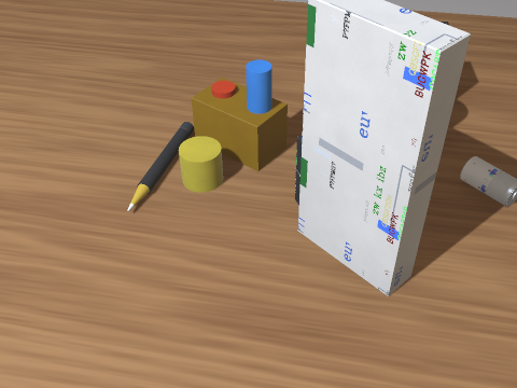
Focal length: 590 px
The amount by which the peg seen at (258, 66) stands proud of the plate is 44 mm.
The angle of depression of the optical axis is 42 degrees.
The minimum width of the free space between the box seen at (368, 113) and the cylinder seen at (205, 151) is 95 mm.
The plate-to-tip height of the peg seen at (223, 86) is 6 mm.
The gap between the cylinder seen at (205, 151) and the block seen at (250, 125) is 21 mm.
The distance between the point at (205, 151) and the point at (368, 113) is 203 mm.
